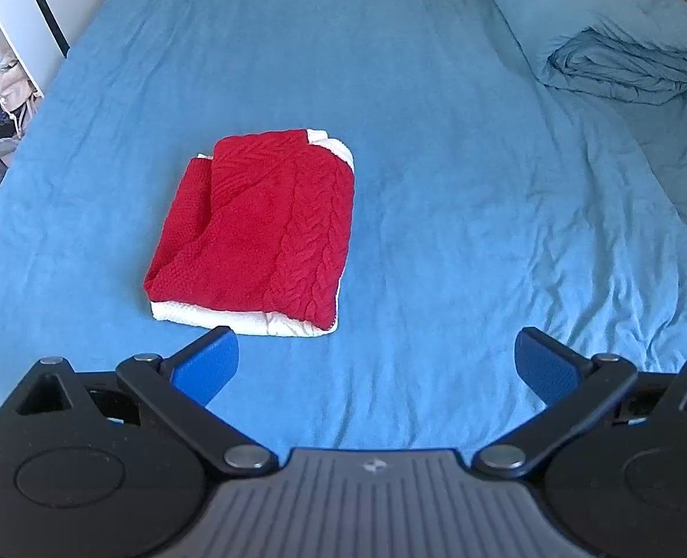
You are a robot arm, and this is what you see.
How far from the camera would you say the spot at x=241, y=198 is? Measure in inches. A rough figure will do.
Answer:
Depth: 22 inches.
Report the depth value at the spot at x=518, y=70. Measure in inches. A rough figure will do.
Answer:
Roughly 30 inches from the viewpoint.
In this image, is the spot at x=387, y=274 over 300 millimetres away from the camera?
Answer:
Yep
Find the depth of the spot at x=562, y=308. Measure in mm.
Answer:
The depth is 545 millimetres.
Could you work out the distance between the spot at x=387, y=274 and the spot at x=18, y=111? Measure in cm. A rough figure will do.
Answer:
I'd say 124 centimetres.
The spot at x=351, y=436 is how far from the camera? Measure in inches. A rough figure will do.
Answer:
It's about 20 inches away.
